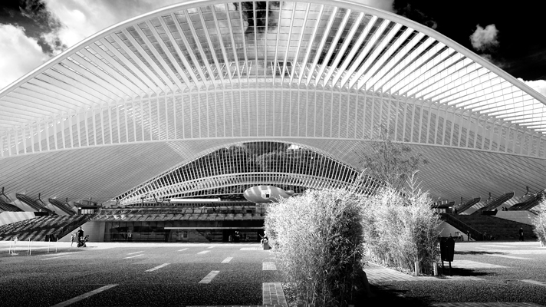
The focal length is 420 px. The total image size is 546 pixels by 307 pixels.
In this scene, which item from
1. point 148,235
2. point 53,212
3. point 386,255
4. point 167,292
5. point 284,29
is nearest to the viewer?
point 167,292

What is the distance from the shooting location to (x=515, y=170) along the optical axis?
53.5m

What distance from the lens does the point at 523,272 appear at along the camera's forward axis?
13.1 m

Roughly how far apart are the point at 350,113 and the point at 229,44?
1674cm

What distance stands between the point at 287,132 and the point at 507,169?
92.4 ft

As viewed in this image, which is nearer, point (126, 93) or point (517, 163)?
point (126, 93)

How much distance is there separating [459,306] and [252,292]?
4239 millimetres

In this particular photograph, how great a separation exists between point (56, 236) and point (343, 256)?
1680 inches

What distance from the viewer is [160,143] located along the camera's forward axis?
2187 inches

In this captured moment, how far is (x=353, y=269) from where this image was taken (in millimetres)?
6111

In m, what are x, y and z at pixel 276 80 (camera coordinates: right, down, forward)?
(0.33, -7.24, 41.57)

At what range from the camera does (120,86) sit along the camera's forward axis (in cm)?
3895

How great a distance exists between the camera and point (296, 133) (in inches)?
1903

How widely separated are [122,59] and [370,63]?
20.7 metres

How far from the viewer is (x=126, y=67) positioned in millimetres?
35408

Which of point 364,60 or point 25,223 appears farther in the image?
point 25,223

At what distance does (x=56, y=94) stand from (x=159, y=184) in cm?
4077

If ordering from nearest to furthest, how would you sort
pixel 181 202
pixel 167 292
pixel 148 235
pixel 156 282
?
pixel 167 292, pixel 156 282, pixel 148 235, pixel 181 202

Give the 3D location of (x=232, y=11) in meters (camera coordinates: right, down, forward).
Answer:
(-2.94, -10.40, 30.65)

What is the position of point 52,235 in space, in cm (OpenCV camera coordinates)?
(-2194, 811, 4172)

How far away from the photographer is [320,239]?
6028mm

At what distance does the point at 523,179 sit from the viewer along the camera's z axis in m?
56.0

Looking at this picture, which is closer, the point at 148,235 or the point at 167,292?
the point at 167,292
